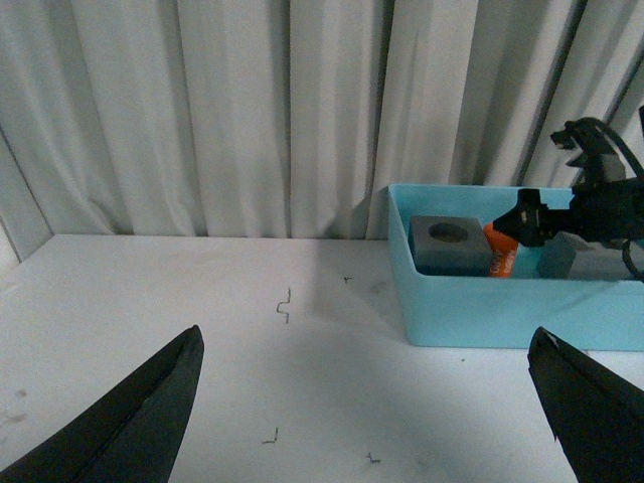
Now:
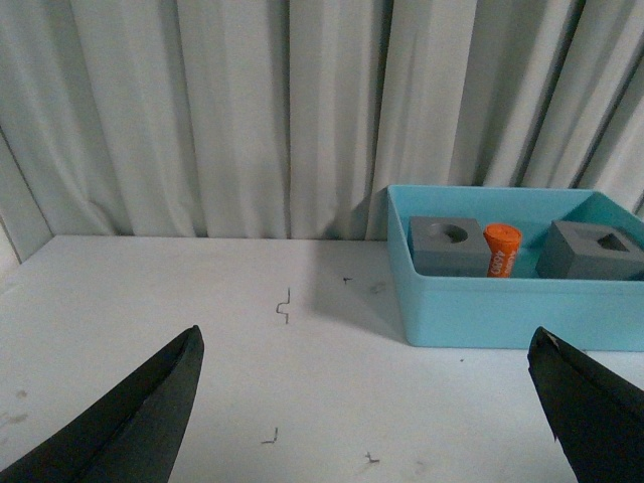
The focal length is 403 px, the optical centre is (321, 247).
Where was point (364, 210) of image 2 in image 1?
[365, 209]
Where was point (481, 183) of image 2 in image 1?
[482, 182]
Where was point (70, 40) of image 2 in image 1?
[70, 39]
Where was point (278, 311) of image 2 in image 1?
[278, 310]
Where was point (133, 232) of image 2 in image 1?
[133, 231]
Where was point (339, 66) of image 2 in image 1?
[340, 65]
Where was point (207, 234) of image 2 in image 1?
[207, 234]
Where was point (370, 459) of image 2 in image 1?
[371, 459]
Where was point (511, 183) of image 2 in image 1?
[512, 182]
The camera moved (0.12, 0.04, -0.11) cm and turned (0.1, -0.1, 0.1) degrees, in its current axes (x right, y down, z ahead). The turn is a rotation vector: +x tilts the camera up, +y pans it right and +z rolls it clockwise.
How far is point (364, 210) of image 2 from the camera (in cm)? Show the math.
Match in image 1: (365, 209)
Lens distortion: small
Without the rotation = (365, 209) rotated by (-0.1, 0.1, -0.1) degrees = (366, 210)
Disparity in x = 366 - 364 = 2 px, too small to triangulate
Depth: about 62.8 cm
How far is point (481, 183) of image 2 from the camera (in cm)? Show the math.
Match in image 1: (482, 182)
Lens distortion: small
Without the rotation = (482, 182) rotated by (-0.1, 0.1, -0.1) degrees = (483, 182)
Disparity in x = 483 - 481 = 2 px, too small to triangulate
Depth: about 61.0 cm
